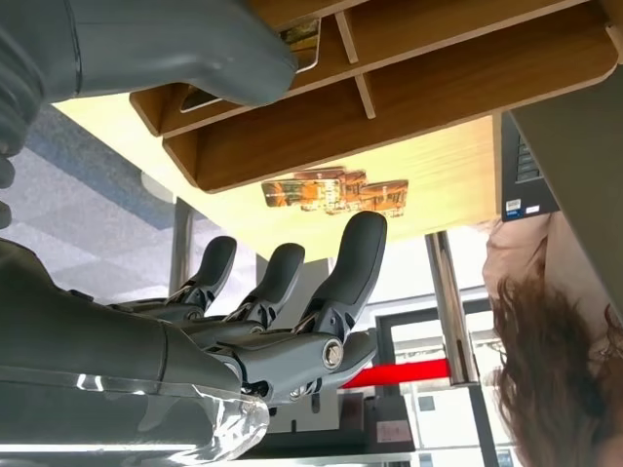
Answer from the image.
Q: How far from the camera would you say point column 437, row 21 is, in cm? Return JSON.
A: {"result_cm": 17.4}
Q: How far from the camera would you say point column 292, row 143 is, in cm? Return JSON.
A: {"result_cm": 21.0}
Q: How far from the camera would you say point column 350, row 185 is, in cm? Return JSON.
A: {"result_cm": 48.5}
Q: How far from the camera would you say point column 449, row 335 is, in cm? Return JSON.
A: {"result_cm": 107.2}
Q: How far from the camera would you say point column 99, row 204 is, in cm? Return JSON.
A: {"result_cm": 187.5}
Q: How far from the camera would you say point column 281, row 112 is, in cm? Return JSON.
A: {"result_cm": 22.1}
